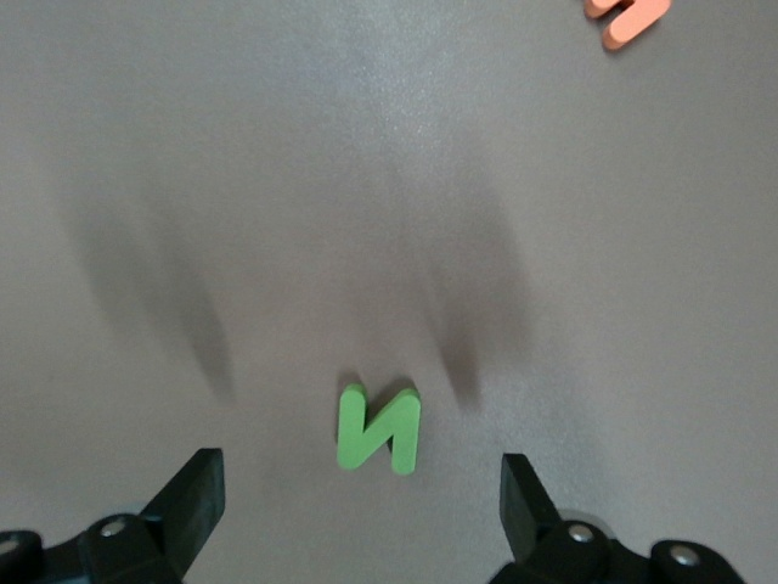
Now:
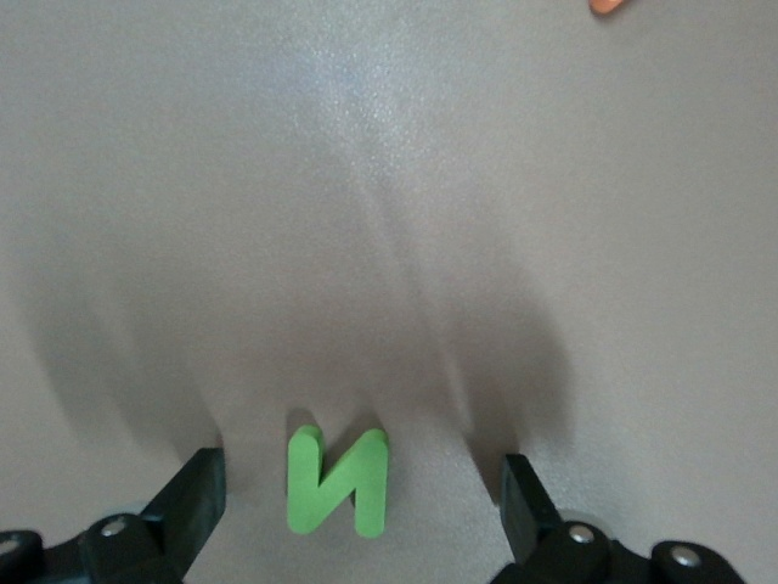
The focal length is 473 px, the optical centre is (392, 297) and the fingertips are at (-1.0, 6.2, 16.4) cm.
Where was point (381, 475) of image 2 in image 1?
[414, 425]
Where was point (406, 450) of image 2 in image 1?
[434, 406]
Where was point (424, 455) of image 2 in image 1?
[448, 411]
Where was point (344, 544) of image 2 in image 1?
[381, 479]
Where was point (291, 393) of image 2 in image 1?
[341, 357]
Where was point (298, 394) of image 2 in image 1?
[347, 358]
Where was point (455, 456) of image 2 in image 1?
[473, 413]
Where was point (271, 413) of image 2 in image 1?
[325, 372]
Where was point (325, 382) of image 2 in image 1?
[367, 349]
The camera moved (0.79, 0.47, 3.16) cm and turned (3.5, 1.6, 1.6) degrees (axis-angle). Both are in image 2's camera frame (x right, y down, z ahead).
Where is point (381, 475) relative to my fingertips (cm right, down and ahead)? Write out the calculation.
In image 1: (414, 425)
Lens distortion: small
Corrected for the turn = (414, 425) rotated by (-3.5, -1.6, -1.6) degrees = (405, 456)
Parallax in x = 405 - 381 = 24 px
Pixels from centre = 405 - 392 = 13 px
Depth = (focal length * move right - pixels from centre * move ahead) / parallax = (473 * 0.79 - 13 * 3.16) / 24 = (373.67 - 41.08) / 24 = 332.59 / 24 = 13.9 cm
Right of the camera = (x - centre x) * depth / focal length = (381 - 392) * 13.9 / 473 = -0.3 cm
Down from the camera = (y - centre y) * depth / focal length = (475 - 297) * 13.9 / 473 = 5.2 cm
Offset = (right, down, depth) - fingertips = (-0.3, 5.2, 13.9) - (-1.0, 6.2, 16.4) = (0.7, -1.0, -2.5) cm
Would the fingertips close on that exact spot? maybe
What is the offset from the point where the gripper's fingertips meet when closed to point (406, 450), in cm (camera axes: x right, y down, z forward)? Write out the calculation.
In image 1: (434, 406)
Lens distortion: small
Corrected for the turn = (434, 406) rotated by (-3.5, -1.6, -1.6) degrees = (425, 436)
Parallax in x = 425 - 406 = 19 px
Pixels from centre = 425 - 392 = 33 px
Depth = (focal length * move right - pixels from centre * move ahead) / parallax = (473 * 0.79 - 33 * 3.16) / 19 = (373.67 - 104.28) / 19 = 269.39 / 19 = 14.2 cm
Right of the camera = (x - centre x) * depth / focal length = (406 - 392) * 14.2 / 473 = 0.4 cm
Down from the camera = (y - centre y) * depth / focal length = (450 - 297) * 14.2 / 473 = 4.6 cm
Offset = (right, down, depth) - fingertips = (0.4, 4.6, 14.2) - (-1.0, 6.2, 16.4) = (1.4, -1.6, -2.2) cm
Would the fingertips close on that exact spot? maybe
